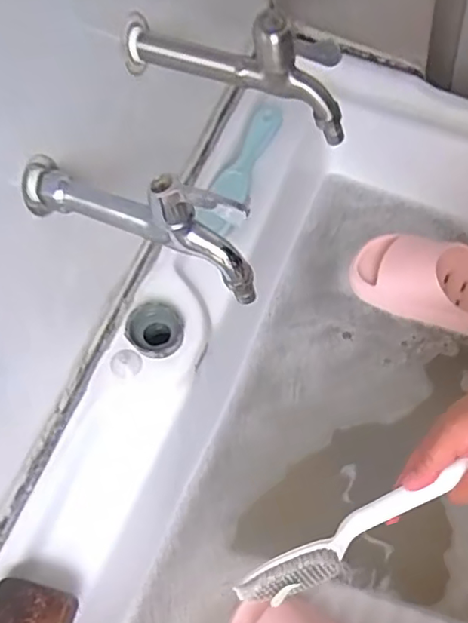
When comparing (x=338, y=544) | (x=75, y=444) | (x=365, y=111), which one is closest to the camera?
(x=338, y=544)

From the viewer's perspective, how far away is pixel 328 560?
0.444 m

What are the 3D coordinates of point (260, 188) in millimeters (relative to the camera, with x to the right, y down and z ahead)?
(36, -124, 707)

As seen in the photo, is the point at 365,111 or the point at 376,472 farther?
the point at 365,111

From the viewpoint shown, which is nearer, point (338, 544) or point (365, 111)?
point (338, 544)

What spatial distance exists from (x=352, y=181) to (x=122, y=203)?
0.436 metres

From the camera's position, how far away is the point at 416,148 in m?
0.765

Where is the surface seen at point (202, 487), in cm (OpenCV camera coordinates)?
(-3.7, 19.8, 63.8)

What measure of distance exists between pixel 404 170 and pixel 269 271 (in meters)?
0.217

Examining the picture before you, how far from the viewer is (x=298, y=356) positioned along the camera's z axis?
698mm

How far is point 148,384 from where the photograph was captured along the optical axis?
590mm

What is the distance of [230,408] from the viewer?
0.690m

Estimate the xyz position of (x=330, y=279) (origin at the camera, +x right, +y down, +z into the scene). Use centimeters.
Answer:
(12.6, -3.6, 77.0)

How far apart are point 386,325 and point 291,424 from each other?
0.560ft

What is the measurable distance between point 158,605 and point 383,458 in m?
0.289

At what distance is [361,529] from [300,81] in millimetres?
358

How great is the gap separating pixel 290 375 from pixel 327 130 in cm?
27.2

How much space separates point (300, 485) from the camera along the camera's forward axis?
0.618 m

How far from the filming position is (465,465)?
0.427 metres

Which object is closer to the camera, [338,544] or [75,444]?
[338,544]

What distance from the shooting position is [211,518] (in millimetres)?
616

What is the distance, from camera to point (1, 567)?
51.0cm

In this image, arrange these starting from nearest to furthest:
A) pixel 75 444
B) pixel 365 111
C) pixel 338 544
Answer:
pixel 338 544
pixel 75 444
pixel 365 111
